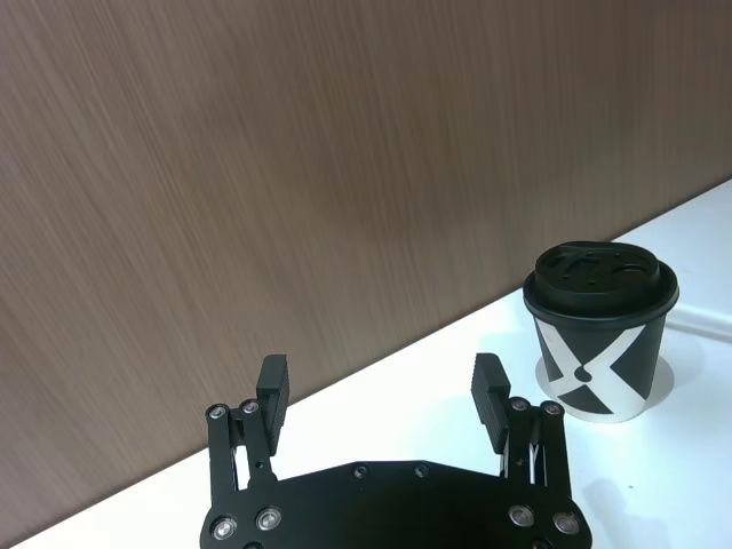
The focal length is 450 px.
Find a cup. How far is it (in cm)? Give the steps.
Position in the image: (601, 332)
Edge pixels: (527, 308), (659, 346)
Span in pixels = √((659 - 527)² + (346 - 308)²) = 137 px
Actual span ≈ 8.3 cm
Depth = focal length × actual span / span in pixels = 450 × 8.3 / 137 = 27.3 cm
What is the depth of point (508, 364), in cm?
39.4
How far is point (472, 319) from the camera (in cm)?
46.6
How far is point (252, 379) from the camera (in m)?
0.396
